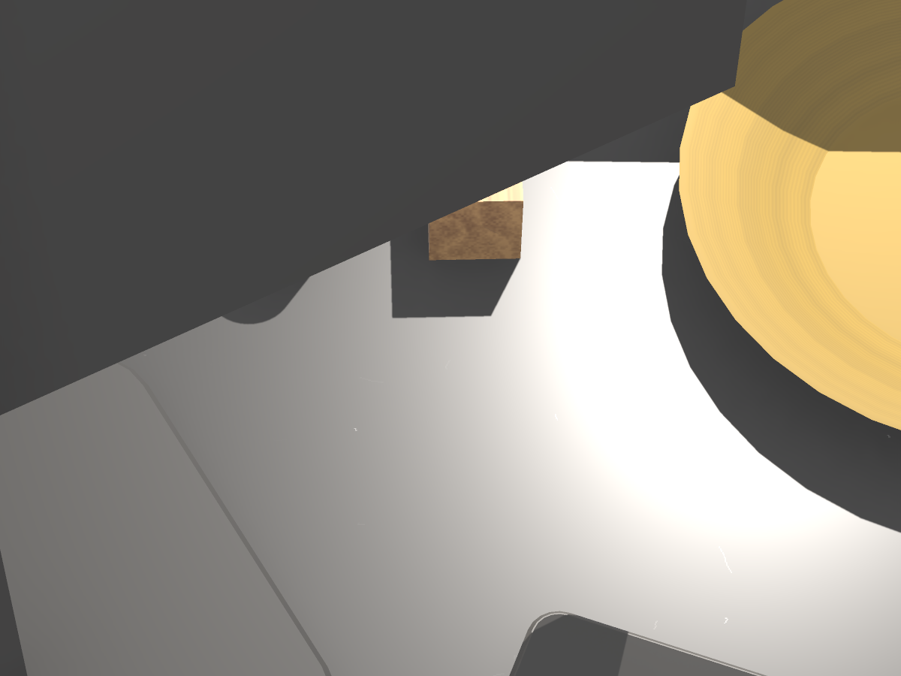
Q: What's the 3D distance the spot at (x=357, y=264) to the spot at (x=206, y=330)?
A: 5.7 cm
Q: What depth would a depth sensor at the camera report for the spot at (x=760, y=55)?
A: 98.6 cm
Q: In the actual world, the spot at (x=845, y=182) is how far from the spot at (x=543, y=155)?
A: 18.9 cm
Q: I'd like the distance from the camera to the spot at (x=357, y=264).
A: 95.5 cm
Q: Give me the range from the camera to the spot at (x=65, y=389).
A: 91.1 cm
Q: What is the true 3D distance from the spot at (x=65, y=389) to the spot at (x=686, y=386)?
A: 20.0 cm
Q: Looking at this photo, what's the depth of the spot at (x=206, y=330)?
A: 93.8 cm
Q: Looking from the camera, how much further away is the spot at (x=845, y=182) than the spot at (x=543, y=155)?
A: 15.5 cm
